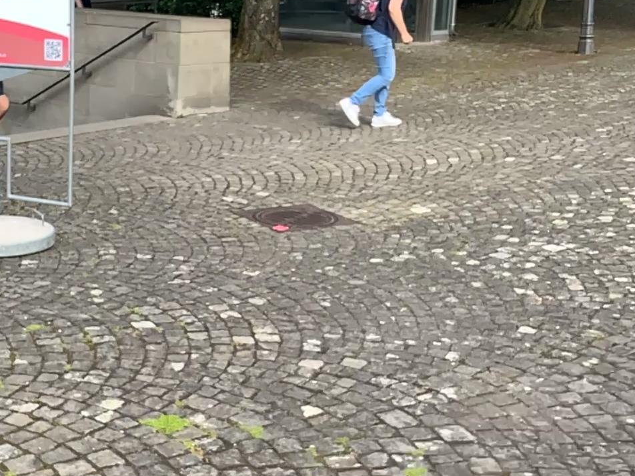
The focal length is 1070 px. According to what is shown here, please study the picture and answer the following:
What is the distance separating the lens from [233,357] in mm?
3997

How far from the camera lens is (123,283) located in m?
4.84

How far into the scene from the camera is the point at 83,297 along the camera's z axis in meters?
4.59

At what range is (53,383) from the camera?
362cm

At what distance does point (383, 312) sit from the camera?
4615 mm
